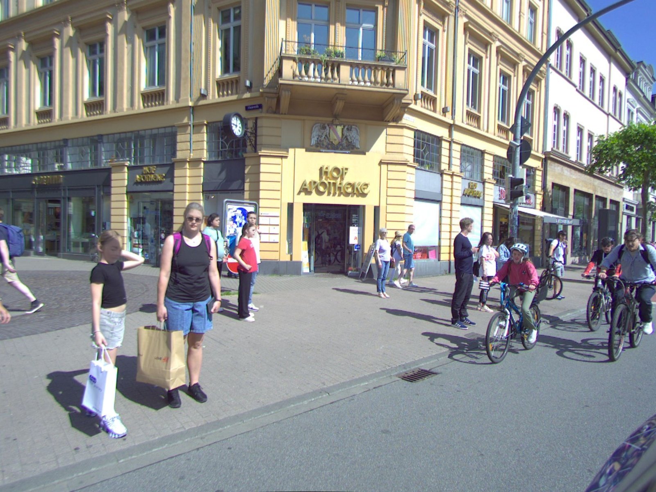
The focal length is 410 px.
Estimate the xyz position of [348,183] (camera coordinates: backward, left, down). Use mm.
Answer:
(-13380, -659, -1980)

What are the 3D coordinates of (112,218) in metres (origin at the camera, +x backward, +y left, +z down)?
(-15.81, 8.57, -1.05)

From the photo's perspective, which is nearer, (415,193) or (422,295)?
(422,295)

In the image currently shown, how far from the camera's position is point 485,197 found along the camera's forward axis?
703 inches

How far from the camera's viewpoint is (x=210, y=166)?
551 inches

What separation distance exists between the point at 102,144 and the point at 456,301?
15.5 metres

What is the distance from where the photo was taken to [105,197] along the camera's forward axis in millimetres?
16498

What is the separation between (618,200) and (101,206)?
120 ft

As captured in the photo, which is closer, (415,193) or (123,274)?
(123,274)

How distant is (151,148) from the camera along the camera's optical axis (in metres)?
16.3

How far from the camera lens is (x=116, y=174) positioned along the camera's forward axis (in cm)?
1564

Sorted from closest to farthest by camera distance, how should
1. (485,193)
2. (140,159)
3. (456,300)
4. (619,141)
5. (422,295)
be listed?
(456,300)
(422,295)
(140,159)
(485,193)
(619,141)

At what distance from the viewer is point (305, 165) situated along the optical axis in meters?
13.2

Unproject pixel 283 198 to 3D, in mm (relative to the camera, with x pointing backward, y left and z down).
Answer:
(-13088, 1437, -1483)

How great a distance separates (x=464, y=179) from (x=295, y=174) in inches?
292

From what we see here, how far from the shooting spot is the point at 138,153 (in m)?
15.5

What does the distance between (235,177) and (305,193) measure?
250 cm

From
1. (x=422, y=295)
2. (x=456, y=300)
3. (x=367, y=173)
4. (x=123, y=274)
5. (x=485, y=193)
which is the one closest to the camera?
(x=123, y=274)

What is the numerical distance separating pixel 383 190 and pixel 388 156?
3.79ft

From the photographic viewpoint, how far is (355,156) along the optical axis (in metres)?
13.4

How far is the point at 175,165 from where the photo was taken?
47.3 ft

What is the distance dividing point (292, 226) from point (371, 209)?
270 cm

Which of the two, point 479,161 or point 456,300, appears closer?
point 456,300
